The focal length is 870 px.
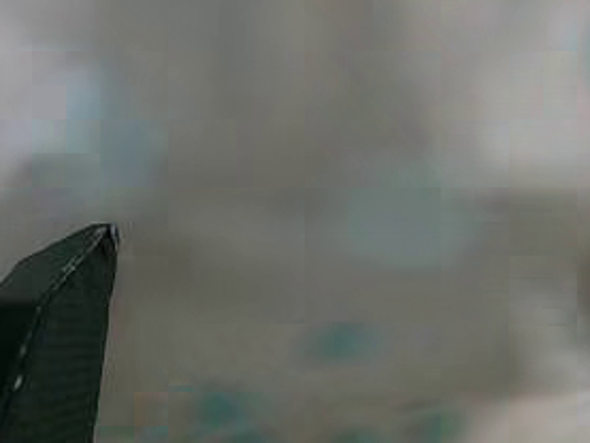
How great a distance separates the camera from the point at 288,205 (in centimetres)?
10.8

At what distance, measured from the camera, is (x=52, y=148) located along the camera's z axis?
107 mm

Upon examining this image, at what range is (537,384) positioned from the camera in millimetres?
120

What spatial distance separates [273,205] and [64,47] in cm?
3.2

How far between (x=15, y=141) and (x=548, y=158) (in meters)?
0.067

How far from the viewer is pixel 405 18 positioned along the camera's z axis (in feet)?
0.326

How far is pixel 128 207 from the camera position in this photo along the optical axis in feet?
0.356

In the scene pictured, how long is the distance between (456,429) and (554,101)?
47 millimetres

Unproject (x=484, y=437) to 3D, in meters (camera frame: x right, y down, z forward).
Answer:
(0.026, 0.030, 0.122)

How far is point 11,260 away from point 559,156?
7.0 centimetres

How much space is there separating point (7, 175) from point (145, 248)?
0.019 metres

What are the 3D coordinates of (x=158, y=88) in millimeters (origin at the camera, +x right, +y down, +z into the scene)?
(-17, -16, 104)

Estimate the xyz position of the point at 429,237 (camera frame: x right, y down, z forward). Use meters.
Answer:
(0.017, 0.002, 0.110)

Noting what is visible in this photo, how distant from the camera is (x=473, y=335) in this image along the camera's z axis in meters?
0.116

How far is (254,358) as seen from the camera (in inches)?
4.51

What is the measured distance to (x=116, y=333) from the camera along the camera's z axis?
11.2 centimetres

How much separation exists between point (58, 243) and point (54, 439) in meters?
0.021

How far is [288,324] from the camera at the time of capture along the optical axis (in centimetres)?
11.3
